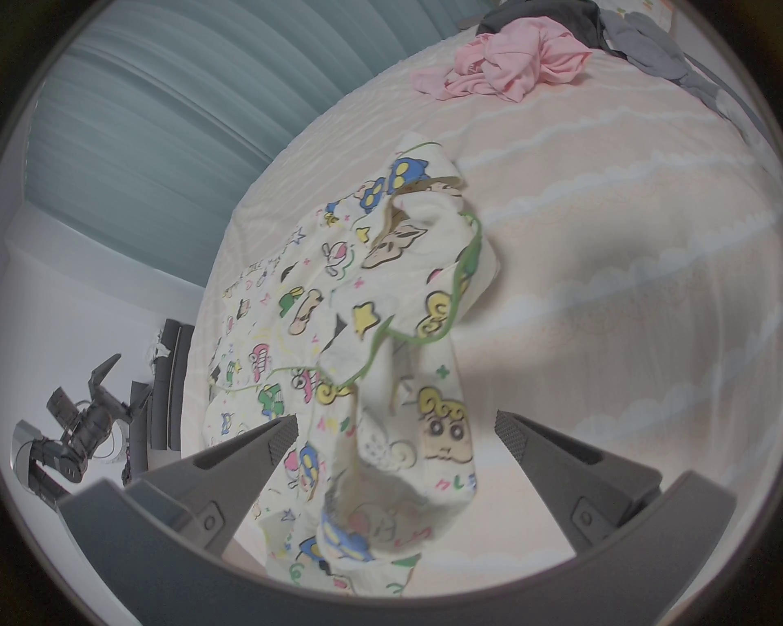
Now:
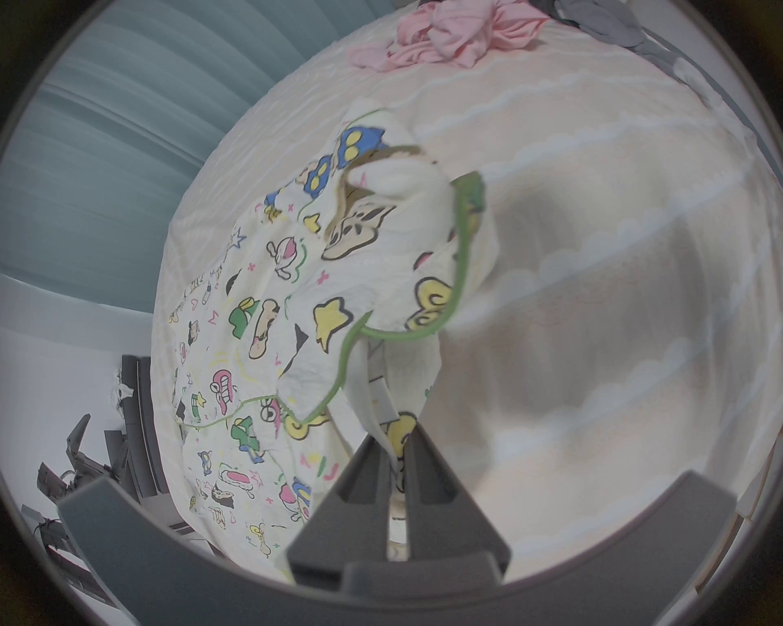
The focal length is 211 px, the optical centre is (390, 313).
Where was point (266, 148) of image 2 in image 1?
[331, 159]
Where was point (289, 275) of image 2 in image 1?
[336, 273]
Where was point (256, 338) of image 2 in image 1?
[297, 318]
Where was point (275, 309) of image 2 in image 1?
[319, 299]
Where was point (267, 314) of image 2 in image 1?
[310, 301]
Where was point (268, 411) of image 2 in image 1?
[299, 380]
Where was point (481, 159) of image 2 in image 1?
[512, 193]
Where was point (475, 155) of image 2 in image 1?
[508, 189]
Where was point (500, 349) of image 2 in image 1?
[500, 361]
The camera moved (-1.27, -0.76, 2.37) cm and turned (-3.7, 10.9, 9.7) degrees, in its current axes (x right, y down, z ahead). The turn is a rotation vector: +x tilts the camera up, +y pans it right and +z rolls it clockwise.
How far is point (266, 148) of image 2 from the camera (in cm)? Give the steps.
Same point in image 1: (331, 159)
Lens distortion: too large to triangulate
Estimated depth ≈ 29.0 cm
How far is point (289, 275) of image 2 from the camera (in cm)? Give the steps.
Same point in image 1: (336, 273)
Lens distortion: small
Corrected for the turn = (336, 273) rotated by (3.7, -10.9, -9.7) degrees = (282, 269)
Disparity in x = 282 - 289 = -7 px, too small to triangulate
Estimated depth ≈ 17.3 cm
